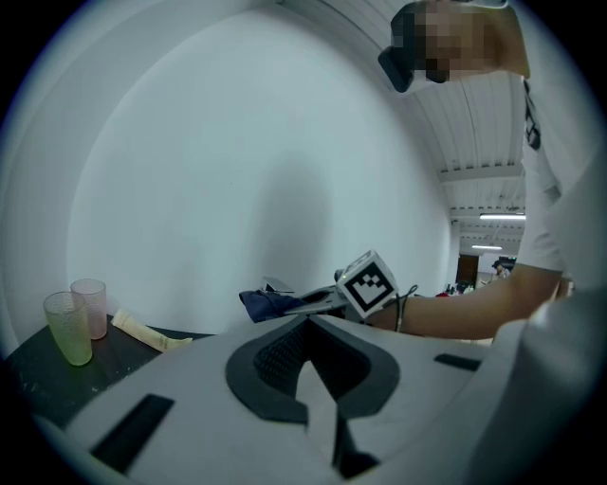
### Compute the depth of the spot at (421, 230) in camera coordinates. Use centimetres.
The spot at (421, 230) sits about 105.1 centimetres away.

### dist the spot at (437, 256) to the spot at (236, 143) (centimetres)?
I get 228.3 centimetres.

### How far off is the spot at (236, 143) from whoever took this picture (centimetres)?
Its depth is about 31.0 centimetres.

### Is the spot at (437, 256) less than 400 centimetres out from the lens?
yes

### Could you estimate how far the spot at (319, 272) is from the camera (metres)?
I'd say 0.464 metres.

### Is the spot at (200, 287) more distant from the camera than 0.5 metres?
no

